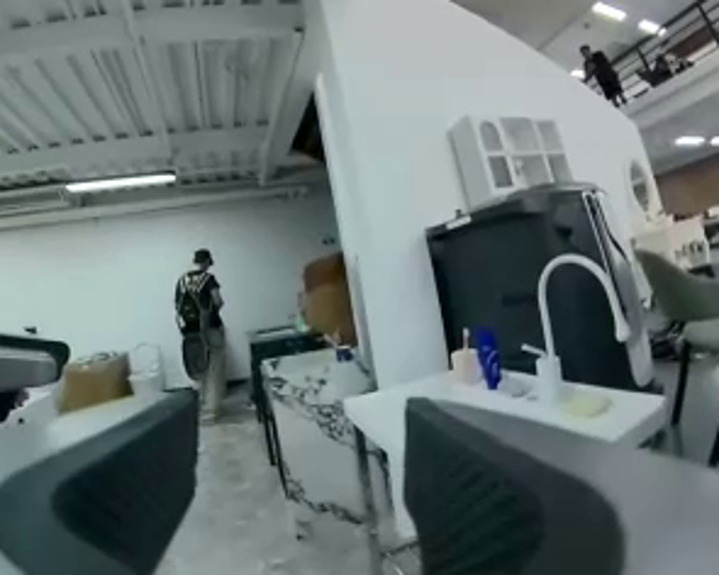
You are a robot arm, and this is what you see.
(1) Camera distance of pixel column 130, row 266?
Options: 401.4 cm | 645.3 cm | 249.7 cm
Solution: 401.4 cm
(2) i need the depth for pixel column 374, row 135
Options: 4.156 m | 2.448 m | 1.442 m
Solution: 1.442 m
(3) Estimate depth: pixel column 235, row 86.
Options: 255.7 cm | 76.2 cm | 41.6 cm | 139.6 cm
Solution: 255.7 cm
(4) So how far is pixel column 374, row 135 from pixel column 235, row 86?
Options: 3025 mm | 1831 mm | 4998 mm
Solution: 1831 mm
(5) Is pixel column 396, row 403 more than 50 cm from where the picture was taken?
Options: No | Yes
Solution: Yes
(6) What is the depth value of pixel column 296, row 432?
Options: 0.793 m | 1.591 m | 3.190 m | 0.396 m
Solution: 1.591 m
